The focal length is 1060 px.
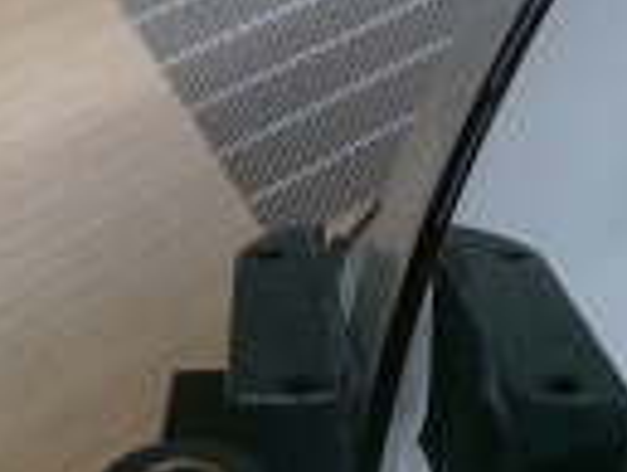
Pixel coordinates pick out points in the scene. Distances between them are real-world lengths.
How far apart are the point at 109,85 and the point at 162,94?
14mm

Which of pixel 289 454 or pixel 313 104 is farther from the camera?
pixel 313 104

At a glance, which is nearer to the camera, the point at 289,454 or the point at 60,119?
the point at 289,454

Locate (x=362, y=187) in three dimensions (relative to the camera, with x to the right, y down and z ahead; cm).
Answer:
(1.3, -1.3, 28.3)

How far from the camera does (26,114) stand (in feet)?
0.822

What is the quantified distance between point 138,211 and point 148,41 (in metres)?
0.050

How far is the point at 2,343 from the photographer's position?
0.740 feet

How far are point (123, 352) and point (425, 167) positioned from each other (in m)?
0.147

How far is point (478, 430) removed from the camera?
0.272 feet

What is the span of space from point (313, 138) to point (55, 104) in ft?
0.226

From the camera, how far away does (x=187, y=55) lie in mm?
277

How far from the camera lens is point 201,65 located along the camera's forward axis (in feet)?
0.911

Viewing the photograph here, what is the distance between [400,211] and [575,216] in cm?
5.2

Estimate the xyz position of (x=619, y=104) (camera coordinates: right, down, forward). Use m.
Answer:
(0.041, -0.018, 0.143)

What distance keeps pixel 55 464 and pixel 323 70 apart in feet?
0.435

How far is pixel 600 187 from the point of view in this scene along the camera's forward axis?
5.90 inches

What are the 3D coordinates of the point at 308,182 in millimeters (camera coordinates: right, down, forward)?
(-2, -14, 276)

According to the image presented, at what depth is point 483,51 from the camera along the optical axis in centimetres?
10.0

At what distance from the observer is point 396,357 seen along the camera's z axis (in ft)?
0.322

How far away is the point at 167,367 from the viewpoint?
0.239 metres
